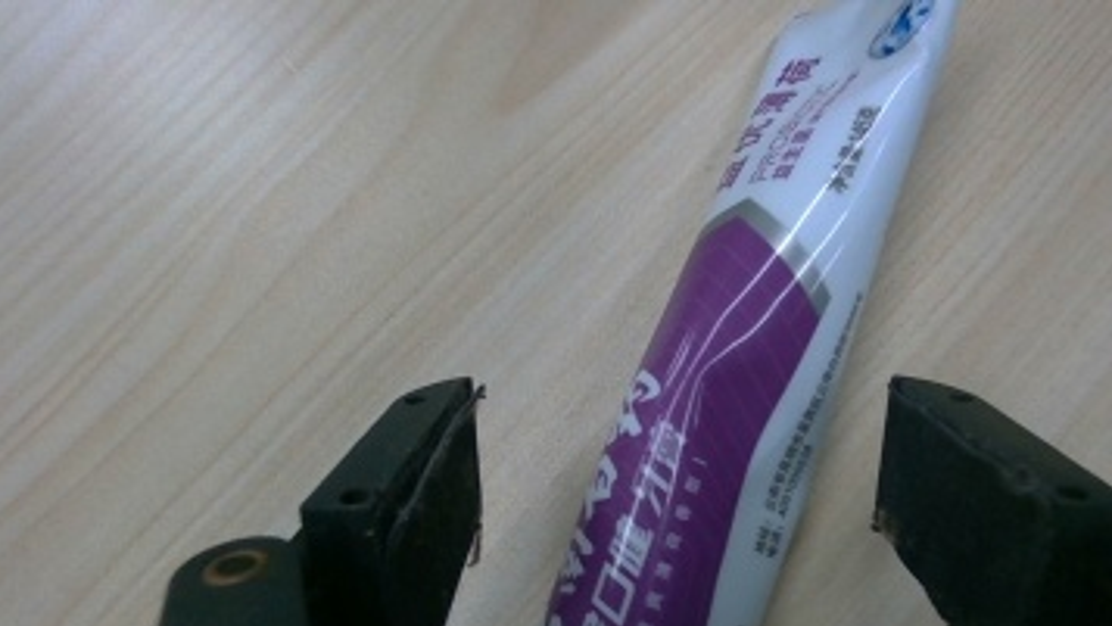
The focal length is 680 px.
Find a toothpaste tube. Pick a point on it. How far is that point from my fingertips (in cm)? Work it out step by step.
Where the fingertips would meet: at (687, 419), depth ≈ 11.4 cm
Toothpaste tube: at (696, 496), depth ≈ 10.2 cm
Forward = object depth - fingertip depth = 10.2 - 11.4 = -1.2 cm
Right of the fingertips ≈ 0.0 cm
Down from the fingertips ≈ 1.1 cm
Total distance = √(forward² + right² + down²) = √((-1.2)² + 0.0² + 1.1²) = 1.6 cm
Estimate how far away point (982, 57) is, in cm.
14.6
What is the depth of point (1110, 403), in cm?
12.5
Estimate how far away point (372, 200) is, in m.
0.154
